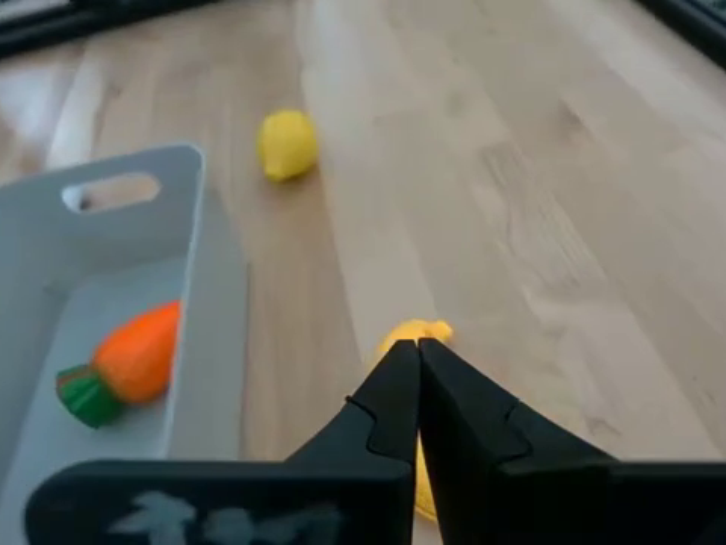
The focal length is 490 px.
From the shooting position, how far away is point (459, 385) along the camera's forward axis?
79 millimetres

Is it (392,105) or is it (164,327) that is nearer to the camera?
(164,327)

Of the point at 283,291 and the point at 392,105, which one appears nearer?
the point at 283,291

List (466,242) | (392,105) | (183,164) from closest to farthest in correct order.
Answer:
(183,164)
(466,242)
(392,105)

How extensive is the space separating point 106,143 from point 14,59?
0.906 feet

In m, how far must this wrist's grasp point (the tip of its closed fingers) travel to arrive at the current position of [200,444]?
0.117

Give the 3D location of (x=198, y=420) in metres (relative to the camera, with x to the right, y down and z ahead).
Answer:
(-0.063, 0.057, 0.189)

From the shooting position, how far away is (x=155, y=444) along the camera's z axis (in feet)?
0.800

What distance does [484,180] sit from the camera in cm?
32.1

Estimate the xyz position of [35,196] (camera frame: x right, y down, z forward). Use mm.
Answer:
(-185, -43, 276)

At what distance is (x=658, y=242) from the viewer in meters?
0.267

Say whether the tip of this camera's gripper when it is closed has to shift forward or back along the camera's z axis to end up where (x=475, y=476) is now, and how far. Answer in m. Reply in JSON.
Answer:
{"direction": "back", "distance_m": 0.045}

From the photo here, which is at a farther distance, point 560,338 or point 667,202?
point 667,202

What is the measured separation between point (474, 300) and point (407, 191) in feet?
0.320

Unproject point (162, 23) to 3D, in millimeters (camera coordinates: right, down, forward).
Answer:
(-232, -288, 568)

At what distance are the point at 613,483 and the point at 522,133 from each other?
0.341 metres

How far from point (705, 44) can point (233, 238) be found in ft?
1.209

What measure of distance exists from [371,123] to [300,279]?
0.502 ft

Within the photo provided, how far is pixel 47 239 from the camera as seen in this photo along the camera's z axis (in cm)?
29.6

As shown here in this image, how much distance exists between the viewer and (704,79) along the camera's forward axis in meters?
0.344

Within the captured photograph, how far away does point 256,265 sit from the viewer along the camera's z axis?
1.018 ft

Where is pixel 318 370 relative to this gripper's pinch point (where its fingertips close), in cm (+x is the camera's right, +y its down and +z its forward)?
(-3.4, 3.2, 14.7)

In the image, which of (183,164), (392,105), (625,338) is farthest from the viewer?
(392,105)

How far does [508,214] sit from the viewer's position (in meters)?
0.300

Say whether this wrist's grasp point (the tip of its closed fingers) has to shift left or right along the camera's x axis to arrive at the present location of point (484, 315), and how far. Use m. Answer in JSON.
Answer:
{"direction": "right", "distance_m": 0.053}

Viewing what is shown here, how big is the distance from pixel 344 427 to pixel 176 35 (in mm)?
589

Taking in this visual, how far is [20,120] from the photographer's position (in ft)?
1.584
